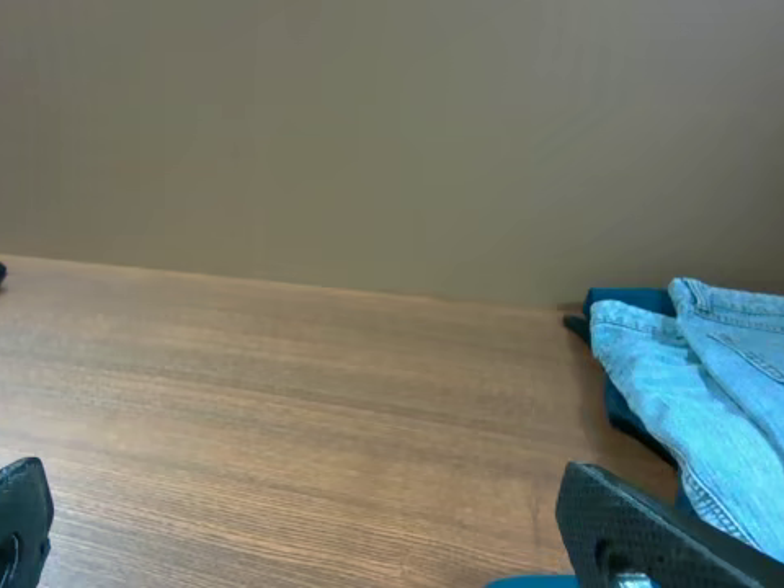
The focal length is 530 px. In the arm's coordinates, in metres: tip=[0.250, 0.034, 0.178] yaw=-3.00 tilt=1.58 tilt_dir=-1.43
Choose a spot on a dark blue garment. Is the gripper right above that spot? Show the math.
Dark blue garment: at (629, 418)
Spot straight below the gripper: below the picture
Offset right in the picture ≈ 0.237 m
Offset up in the picture ≈ 0.253 m
Picture right, in the arm's axes = (cos(yaw), sin(yaw)) = (cos(-3.00), sin(-3.00)) = (-0.990, -0.141)
Picture up, in the arm's axes = (-sin(yaw), cos(yaw)) = (0.141, -0.990)
Move = offset right × picture right + offset up × picture up = 0.237 × (-0.990, -0.141) + 0.253 × (0.141, -0.990) = (-0.199, -0.284) m
Goal = tip + move = (0.250, 0.034) + (-0.199, -0.284) = (0.051, -0.250) m
Distance to move = √((-0.199)² + (-0.284)²) = 0.347 m
Lined up (within 0.02 m)? 0.347 ≥ 0.02, so no
